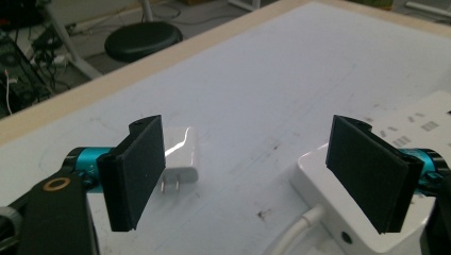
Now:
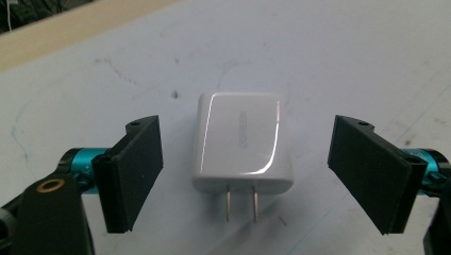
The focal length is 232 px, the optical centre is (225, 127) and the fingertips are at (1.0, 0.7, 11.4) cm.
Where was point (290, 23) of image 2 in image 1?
[213, 85]
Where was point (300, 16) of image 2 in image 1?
[220, 80]
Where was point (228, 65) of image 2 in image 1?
[173, 114]
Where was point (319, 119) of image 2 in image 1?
[224, 140]
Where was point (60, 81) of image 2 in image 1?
[68, 133]
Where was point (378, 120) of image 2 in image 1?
[258, 137]
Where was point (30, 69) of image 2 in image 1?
[48, 128]
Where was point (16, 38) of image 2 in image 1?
[37, 110]
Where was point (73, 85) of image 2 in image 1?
[77, 135]
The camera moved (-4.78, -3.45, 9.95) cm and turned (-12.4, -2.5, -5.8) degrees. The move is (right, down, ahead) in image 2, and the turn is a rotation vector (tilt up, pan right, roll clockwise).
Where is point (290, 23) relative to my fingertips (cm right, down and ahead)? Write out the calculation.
Match in image 1: (213, 85)
Lens distortion: small
Without the rotation = (213, 85) rotated by (12.4, 2.5, 5.8) degrees = (230, 30)
Disparity in x = 230 − 290 = -60 px
Pixels from centre = 230 − 225 = 5 px
Depth = (focal length × move right − pixels from centre × move ahead) / disparity = (232 × (-4.78) − 5 × 9.95) / (-60) = (-1108.96 − 49.75) / (-60) = -1158.71 / (-60) = 19.3 cm
Right of the camera = (x − centre x) × depth / focal length = (290 − 225) × 19.3 / 232 = 5.4 cm
Down from the camera = (y − centre y) × depth / focal length = (23 − 127) × 19.3 / 232 = -8.7 cm
Offset = (right, down, depth) − fingertips = (5.4, -8.7, 19.3) − (1.0, 0.7, 11.4) = (4.4, -9.4, 7.9) cm
Between the fingers? no
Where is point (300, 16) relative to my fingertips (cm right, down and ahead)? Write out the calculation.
Match in image 1: (220, 80)
Lens distortion: small
Without the rotation = (220, 80) rotated by (12.4, 2.5, 5.8) degrees = (238, 25)
Disparity in x = 238 − 300 = -62 px
Pixels from centre = 238 − 225 = 13 px
Depth = (focal length × move right − pixels from centre × move ahead) / disparity = (232 × (-4.78) − 13 × 9.95) / (-62) = (-1108.96 − 129.35) / (-62) = -1238.31 / (-62) = 20.0 cm
Right of the camera = (x − centre x) × depth / focal length = (300 − 225) × 20.0 / 232 = 6.5 cm
Down from the camera = (y − centre y) × depth / focal length = (16 − 127) × 20.0 / 232 = -9.6 cm
Offset = (right, down, depth) − fingertips = (6.5, -9.6, 20.0) − (1.0, 0.7, 11.4) = (5.5, -10.3, 8.6) cm
Between the fingers? no
